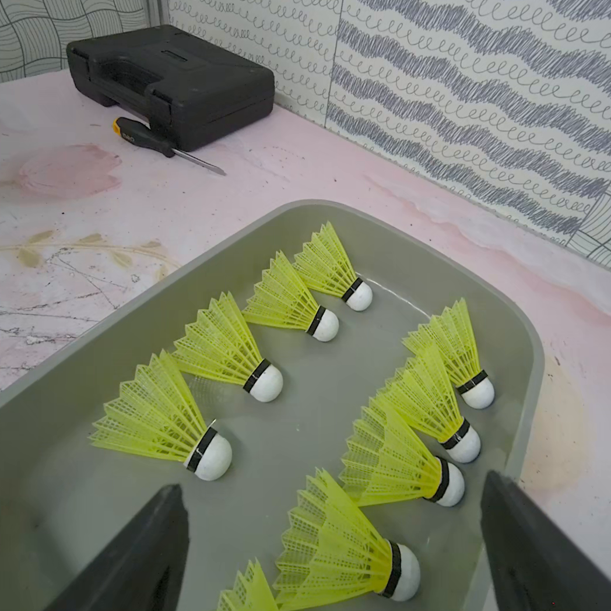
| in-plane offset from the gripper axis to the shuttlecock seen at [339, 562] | Right 0.3 cm, then down 12.0 cm. |
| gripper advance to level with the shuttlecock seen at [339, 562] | 5.5 cm. |
